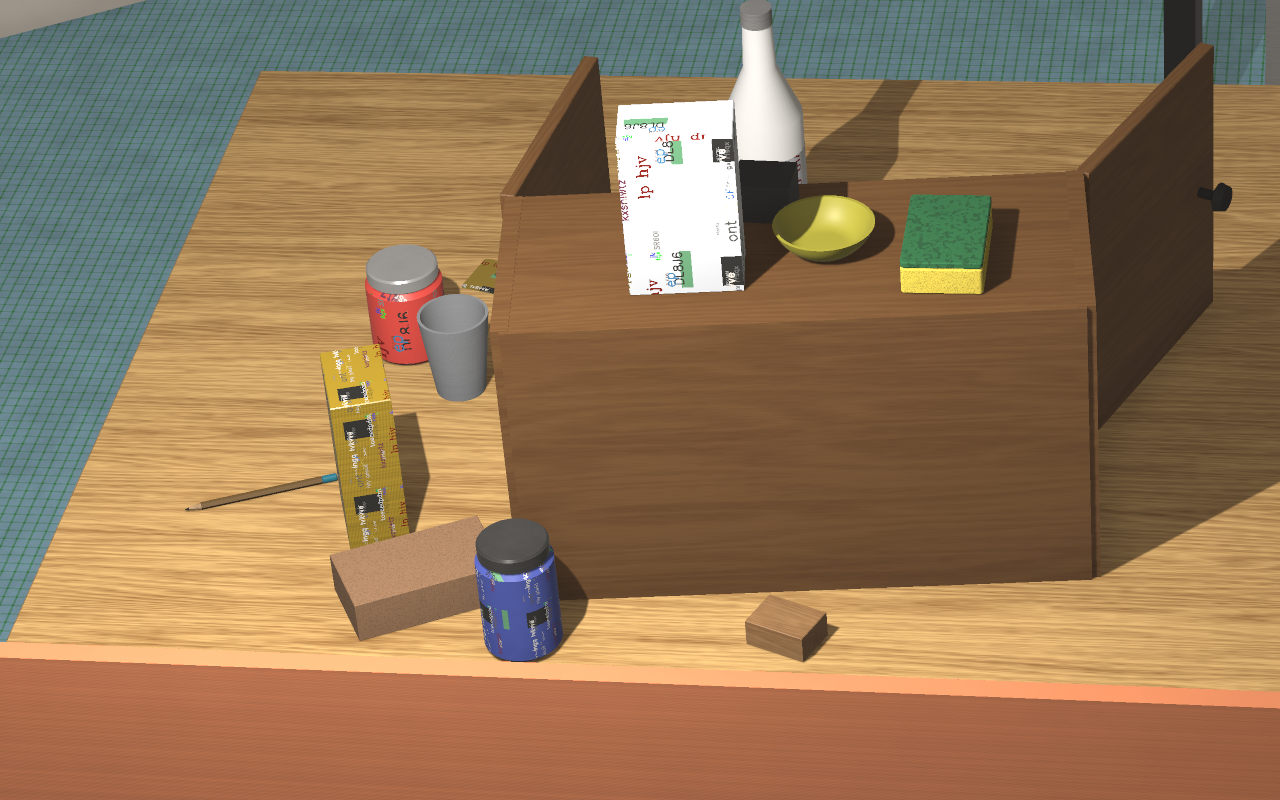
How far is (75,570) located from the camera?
12.285ft

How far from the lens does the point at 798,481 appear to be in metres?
3.568

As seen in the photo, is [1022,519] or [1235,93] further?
[1235,93]

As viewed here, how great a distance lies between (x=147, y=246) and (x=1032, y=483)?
2.510m

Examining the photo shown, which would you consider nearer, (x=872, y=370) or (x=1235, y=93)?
(x=872, y=370)

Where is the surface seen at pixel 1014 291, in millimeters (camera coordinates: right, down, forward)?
(316, -91, 3483)

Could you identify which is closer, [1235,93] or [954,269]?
[954,269]

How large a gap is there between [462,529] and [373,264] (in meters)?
0.370

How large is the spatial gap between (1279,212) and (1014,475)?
0.652 metres

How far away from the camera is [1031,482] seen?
3.560 m

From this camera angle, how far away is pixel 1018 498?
357.0 centimetres

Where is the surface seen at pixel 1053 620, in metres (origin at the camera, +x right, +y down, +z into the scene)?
(0.358, 0.191, 3.576)

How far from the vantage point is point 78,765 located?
3.403m

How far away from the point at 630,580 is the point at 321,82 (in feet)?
3.250

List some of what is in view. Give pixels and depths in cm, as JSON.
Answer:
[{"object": "pencil", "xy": [264, 492], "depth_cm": 381.1}, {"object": "jar", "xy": [518, 590], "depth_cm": 353.3}]

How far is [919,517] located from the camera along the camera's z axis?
3.586 m

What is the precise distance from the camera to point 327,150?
14.141 feet

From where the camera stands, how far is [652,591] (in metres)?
3.643
